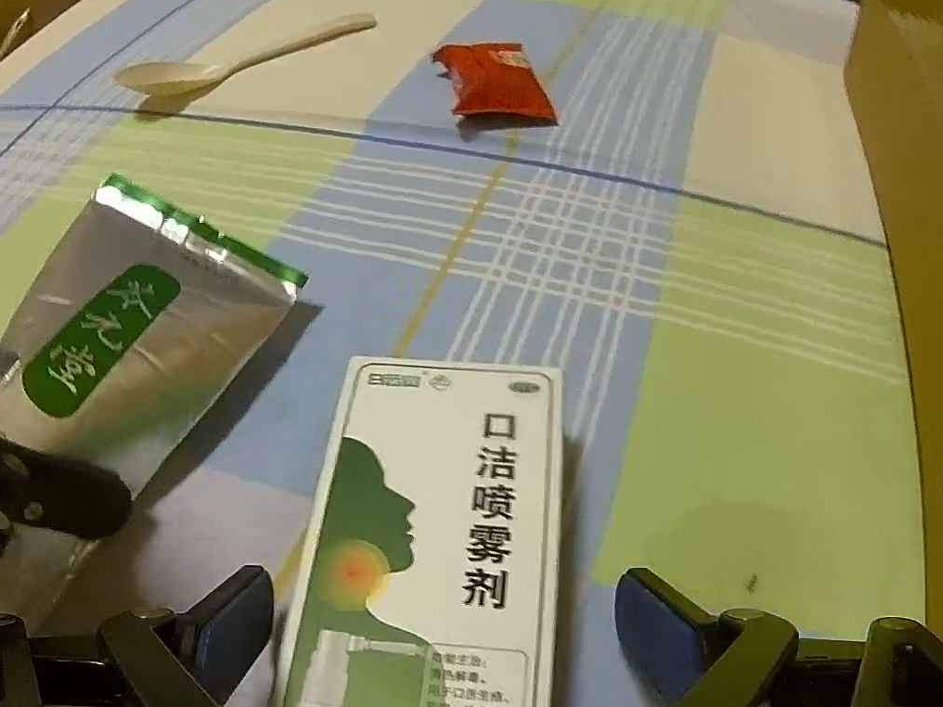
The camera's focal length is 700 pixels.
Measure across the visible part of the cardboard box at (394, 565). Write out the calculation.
Actual span ≈ 5.4 cm
Edges: (303, 559), (557, 576)
Span in pixels = sqrt((557 - 303)^2 + (576 - 559)^2) = 255 px
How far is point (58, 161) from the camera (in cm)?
31.3
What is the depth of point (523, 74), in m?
0.294
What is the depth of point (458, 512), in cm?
15.0
